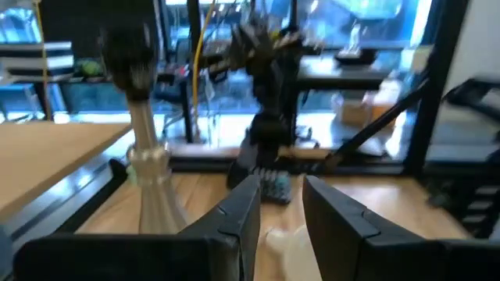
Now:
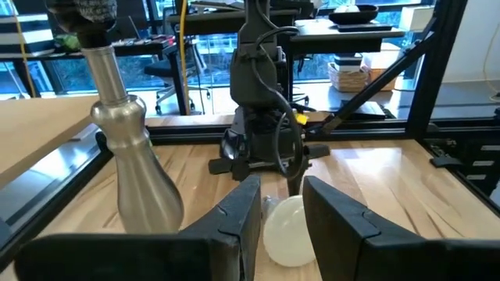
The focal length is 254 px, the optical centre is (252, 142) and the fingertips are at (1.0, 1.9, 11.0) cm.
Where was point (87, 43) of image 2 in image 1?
[131, 97]
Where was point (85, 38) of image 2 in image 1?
[130, 94]
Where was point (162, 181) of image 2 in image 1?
[177, 212]
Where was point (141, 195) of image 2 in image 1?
[159, 224]
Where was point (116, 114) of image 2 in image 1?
[147, 157]
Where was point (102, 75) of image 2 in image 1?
[139, 123]
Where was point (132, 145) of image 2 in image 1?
[157, 182]
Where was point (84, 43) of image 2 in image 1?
[129, 97]
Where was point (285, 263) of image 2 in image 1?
out of view
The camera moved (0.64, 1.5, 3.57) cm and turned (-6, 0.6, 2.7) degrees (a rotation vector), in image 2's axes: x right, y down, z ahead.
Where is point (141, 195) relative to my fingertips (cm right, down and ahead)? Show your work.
Same point in image 1: (159, 224)
Lens distortion: small
With the camera's turn undone = (159, 224) rotated by (6, -0.6, -2.7) degrees = (162, 200)
Shift in x = 162 − 141 = 21 px
Pixels from centre = 162 − 252 = -90 px
Depth = (focal length × move right − pixels from centre × move ahead) / shift = (254 × 0.64 − (-90) × 3.57) / 21 = (162.56 − (-321.3)) / 21 = 483.86 / 21 = 23.0 cm
Right of the camera = (x − centre x) × depth / focal length = (141 − 252) × 23.0 / 254 = -10.1 cm
Down from the camera = (y − centre y) × depth / focal length = (195 − 142) × 23.0 / 254 = 4.8 cm
From the fingertips = (right, down, depth) − fingertips = (-10.1, 4.8, 23.0) − (1.0, 1.9, 11.0) = (-11.1, 2.9, 12.0) cm
Would the fingertips close on that exact spot? no
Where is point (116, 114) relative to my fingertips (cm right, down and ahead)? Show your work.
Same point in image 1: (147, 157)
Lens distortion: small
With the camera's turn undone = (147, 157) rotated by (6, -0.6, -2.7) degrees = (144, 135)
Shift in x = 144 − 116 = 28 px
Pixels from centre = 144 − 252 = -108 px
Depth = (focal length × move right − pixels from centre × move ahead) / shift = (254 × 0.64 − (-108) × 3.57) / 28 = (162.56 − (-385.56)) / 28 = 548.12 / 28 = 19.6 cm
Right of the camera = (x − centre x) × depth / focal length = (116 − 252) × 19.6 / 254 = -10.5 cm
Down from the camera = (y − centre y) × depth / focal length = (114 − 142) × 19.6 / 254 = -2.2 cm
From the fingertips = (right, down, depth) − fingertips = (-10.5, -2.2, 19.6) − (1.0, 1.9, 11.0) = (-11.5, -4.1, 8.6) cm
Would the fingertips close on that exact spot? no
